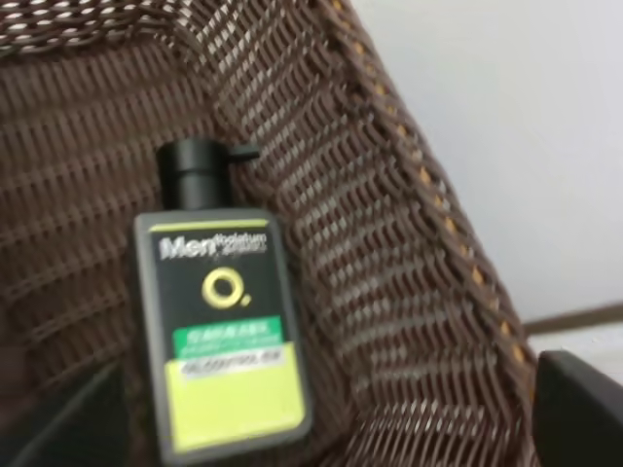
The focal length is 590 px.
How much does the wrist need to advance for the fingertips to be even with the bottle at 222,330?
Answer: approximately 10.0 cm
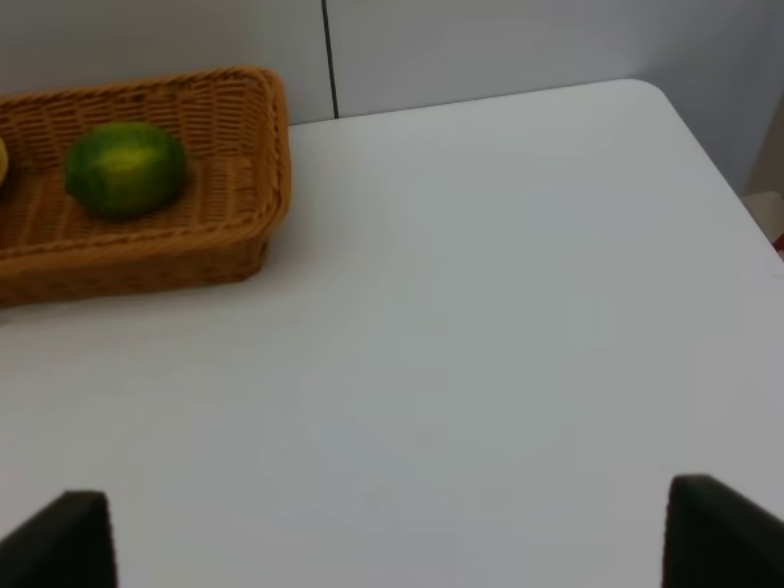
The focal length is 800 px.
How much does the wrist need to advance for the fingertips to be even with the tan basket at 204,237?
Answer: approximately 36.7 cm
